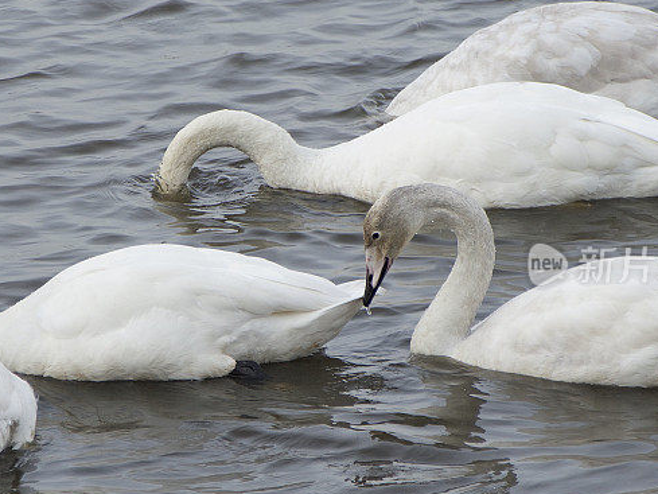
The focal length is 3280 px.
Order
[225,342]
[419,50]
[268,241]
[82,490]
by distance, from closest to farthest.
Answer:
[82,490]
[225,342]
[268,241]
[419,50]

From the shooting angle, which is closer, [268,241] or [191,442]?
[191,442]

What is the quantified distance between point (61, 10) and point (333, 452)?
16.1 m

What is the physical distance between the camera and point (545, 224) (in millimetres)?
20129

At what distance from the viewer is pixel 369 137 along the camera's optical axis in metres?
21.3

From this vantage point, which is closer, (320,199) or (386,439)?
(386,439)

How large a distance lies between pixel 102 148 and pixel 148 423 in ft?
28.1

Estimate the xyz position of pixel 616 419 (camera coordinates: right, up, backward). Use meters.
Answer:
(1.29, -0.77, -14.68)

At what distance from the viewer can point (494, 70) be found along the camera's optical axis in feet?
76.4

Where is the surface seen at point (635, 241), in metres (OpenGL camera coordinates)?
(1.81, 0.03, -19.34)

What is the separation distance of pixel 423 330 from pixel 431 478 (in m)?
2.97

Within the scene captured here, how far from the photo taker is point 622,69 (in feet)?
75.7

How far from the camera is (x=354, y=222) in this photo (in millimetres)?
20786

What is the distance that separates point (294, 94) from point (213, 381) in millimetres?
9819

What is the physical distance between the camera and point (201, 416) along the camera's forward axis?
49.7 ft

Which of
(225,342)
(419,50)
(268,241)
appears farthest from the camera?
(419,50)

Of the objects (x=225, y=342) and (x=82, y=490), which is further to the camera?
(x=225, y=342)

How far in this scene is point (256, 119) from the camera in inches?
882

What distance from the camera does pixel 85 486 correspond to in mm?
13655

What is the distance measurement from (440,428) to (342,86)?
450 inches

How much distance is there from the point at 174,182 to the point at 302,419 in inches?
288

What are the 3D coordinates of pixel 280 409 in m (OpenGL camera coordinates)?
(-0.23, -0.76, -15.25)

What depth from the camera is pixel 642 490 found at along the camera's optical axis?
13.1 m
